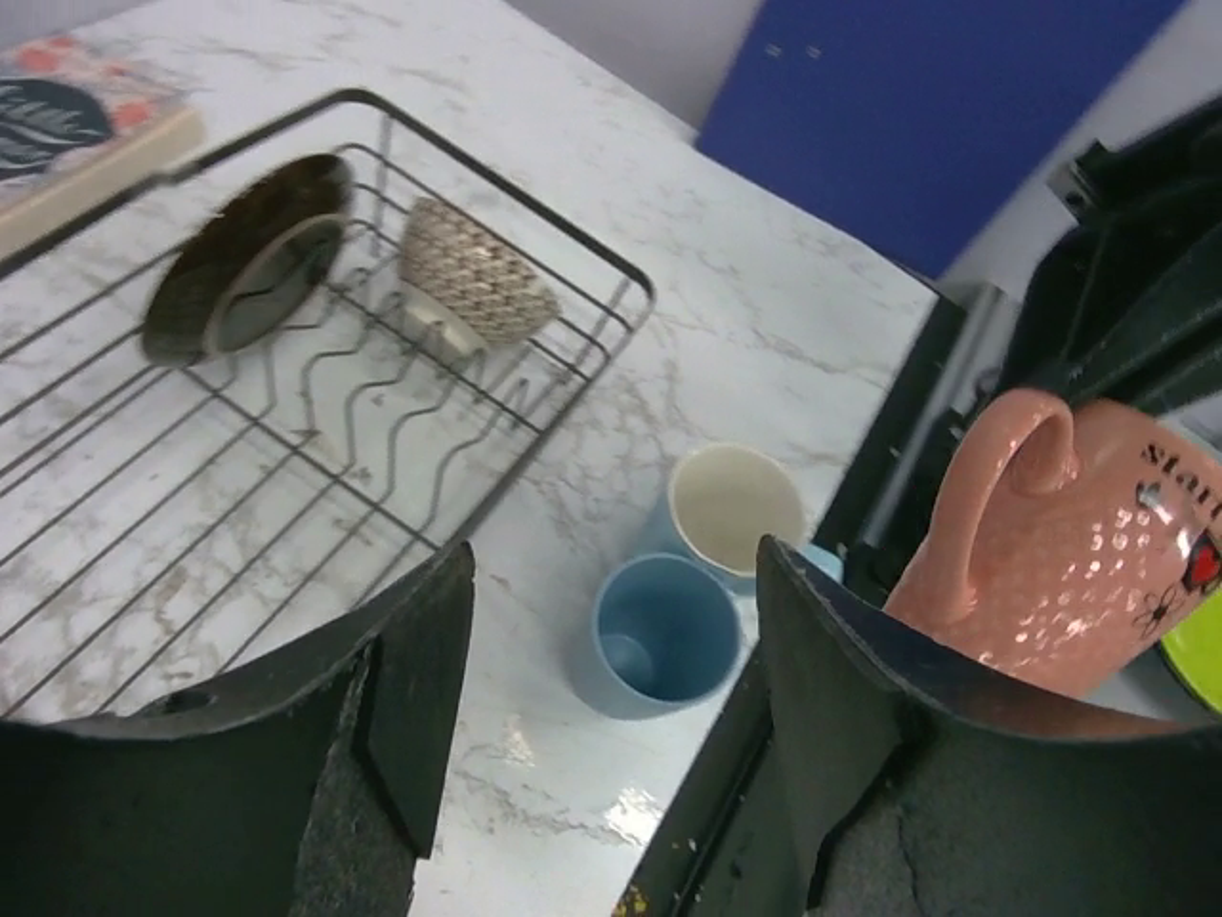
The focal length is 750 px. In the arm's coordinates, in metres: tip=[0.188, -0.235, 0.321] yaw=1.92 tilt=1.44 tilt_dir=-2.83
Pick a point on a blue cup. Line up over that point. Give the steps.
Blue cup: pixel (659, 631)
Where the gripper would land: (472, 791)
Error right in the image ≈ 0.099 m
Error up in the image ≈ 0.087 m
Image right, in the arm's axes = (cos(yaw), sin(yaw)) = (cos(1.92), sin(1.92)) = (-0.342, 0.940)
Image up, in the arm's axes = (-sin(yaw), cos(yaw)) = (-0.940, -0.342)
Move = error right * image right + error up * image up = 0.099 * (-0.342, 0.940) + 0.087 * (-0.940, -0.342) = (-0.116, 0.063) m
Goal = tip + move = (0.188, -0.235) + (-0.116, 0.063) = (0.072, -0.172) m
Length of the move = sqrt((-0.116)^2 + 0.063^2) = 0.132 m
Lined up before the move (within 0.02 m)? 0.132 >= 0.02, so no
